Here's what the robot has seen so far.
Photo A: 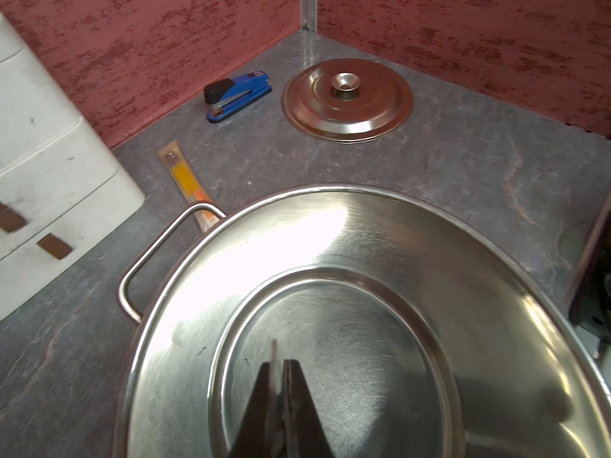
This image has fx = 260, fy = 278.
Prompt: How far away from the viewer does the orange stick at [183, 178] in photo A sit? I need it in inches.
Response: 16.8

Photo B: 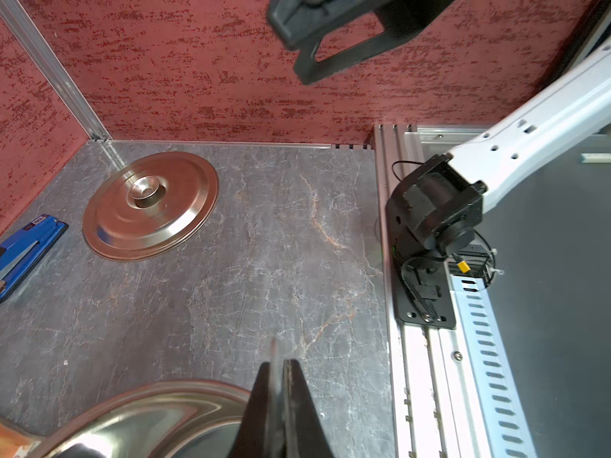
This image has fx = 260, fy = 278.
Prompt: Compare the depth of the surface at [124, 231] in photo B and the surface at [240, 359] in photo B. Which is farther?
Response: surface at [124, 231] in photo B

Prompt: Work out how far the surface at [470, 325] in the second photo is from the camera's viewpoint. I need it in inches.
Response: 13.8

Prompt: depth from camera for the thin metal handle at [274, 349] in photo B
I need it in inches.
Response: 12.8

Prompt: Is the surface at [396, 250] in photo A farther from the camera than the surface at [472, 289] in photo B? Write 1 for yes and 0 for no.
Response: 0

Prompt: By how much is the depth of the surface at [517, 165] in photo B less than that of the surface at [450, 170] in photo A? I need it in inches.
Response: 7.3

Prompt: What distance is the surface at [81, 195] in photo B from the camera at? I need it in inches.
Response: 19.5

